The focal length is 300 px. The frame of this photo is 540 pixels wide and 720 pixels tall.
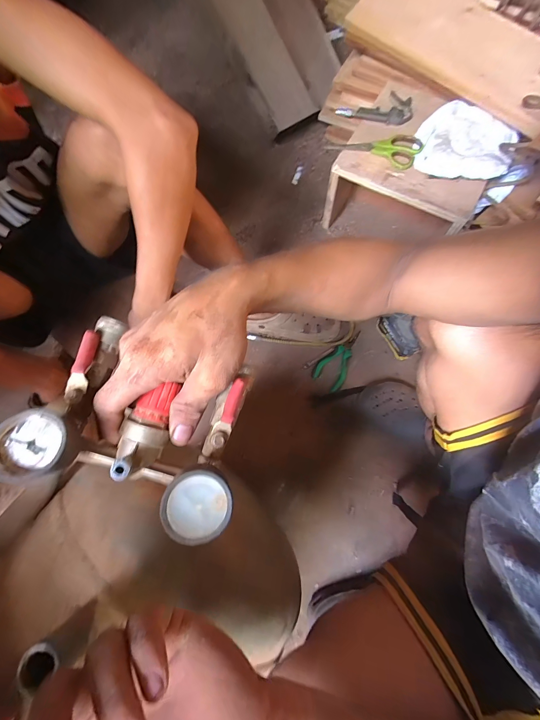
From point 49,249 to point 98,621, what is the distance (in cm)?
63.3

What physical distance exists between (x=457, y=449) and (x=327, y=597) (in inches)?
15.53

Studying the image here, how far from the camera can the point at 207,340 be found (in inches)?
8.10

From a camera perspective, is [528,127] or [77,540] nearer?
[77,540]

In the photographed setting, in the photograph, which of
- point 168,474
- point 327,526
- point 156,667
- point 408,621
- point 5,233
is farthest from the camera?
point 327,526

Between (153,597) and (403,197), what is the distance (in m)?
0.76

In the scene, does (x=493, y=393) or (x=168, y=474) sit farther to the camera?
(x=493, y=393)

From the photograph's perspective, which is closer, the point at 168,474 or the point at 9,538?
the point at 168,474

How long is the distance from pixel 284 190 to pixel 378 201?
297 millimetres

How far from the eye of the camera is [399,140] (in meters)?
0.65

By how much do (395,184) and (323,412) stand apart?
20.00 inches

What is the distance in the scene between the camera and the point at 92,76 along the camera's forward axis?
314mm

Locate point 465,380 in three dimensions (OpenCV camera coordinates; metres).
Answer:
(0.218, 0.023, 0.337)

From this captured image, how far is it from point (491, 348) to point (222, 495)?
0.29m

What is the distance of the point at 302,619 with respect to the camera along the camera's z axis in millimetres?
566

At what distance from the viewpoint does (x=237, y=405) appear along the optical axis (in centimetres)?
22.2

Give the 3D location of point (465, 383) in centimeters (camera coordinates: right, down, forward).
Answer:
(21.9, 2.6, 34.0)

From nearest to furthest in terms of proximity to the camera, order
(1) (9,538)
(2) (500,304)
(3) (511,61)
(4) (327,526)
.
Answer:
(2) (500,304)
(1) (9,538)
(4) (327,526)
(3) (511,61)

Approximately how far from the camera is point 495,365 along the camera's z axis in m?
0.31

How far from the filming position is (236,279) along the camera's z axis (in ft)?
0.73

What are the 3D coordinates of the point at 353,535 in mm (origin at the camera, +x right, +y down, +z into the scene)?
(170, 356, 614)

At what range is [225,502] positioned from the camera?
7.14 inches

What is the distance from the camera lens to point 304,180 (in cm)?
88.9
